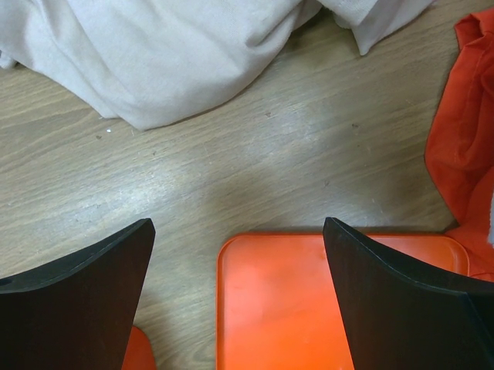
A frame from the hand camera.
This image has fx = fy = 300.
1. Looking at this frame, how far are the fingertips from the orange tray at (279, 317)? In metres, please.
0.123 m
2. Should the hand be moved left or right to match up with the cloth at (153, 63)?
left
3. Quick one: depth of the cloth at (153, 63)? In metres, please.
0.191 m
